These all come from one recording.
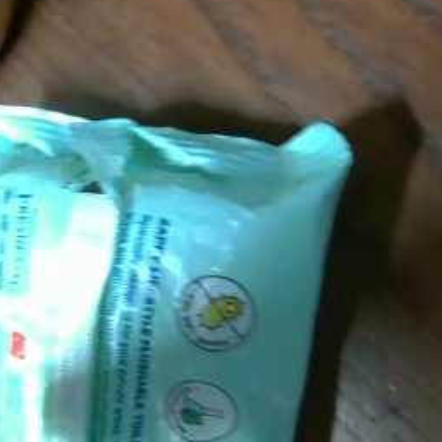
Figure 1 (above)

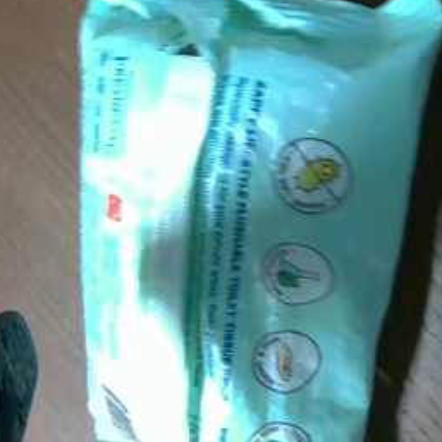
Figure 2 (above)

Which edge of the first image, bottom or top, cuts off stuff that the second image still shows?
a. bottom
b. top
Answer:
a. bottom
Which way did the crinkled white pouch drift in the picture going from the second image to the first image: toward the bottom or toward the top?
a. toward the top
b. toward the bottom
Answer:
b. toward the bottom
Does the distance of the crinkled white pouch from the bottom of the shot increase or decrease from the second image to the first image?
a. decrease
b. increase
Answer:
a. decrease
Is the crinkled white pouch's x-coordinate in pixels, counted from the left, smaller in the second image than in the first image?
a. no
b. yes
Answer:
a. no
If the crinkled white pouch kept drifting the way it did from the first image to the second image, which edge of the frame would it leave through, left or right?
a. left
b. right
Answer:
b. right
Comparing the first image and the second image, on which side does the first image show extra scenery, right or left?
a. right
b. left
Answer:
a. right
